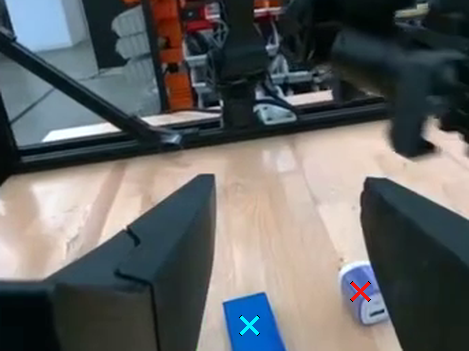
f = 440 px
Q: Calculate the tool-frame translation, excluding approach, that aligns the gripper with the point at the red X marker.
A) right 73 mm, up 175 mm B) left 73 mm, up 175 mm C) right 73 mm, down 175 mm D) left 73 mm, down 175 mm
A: C
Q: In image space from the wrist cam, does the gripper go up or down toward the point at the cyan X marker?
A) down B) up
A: A
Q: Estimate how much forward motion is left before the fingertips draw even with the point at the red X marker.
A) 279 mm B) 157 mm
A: B
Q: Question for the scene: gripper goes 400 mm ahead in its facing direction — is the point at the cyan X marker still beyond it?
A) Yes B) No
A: B
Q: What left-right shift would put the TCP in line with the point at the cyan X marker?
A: left 7 mm
